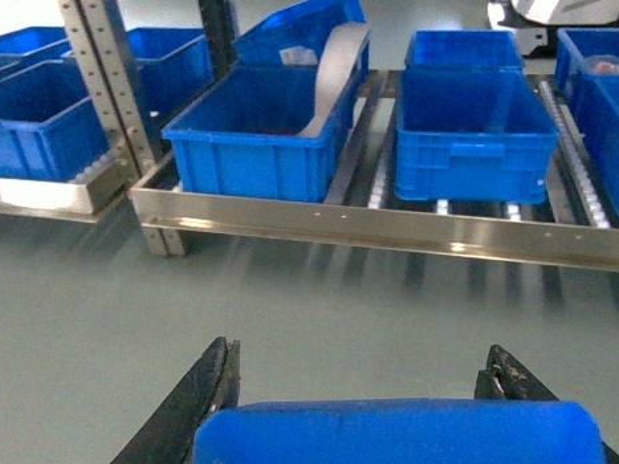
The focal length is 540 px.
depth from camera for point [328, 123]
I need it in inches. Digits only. 44.7
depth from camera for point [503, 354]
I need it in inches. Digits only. 4.4
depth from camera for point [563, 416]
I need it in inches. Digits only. 2.5
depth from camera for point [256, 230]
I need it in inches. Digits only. 48.2
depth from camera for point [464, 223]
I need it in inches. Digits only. 42.9
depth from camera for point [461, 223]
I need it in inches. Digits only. 42.9
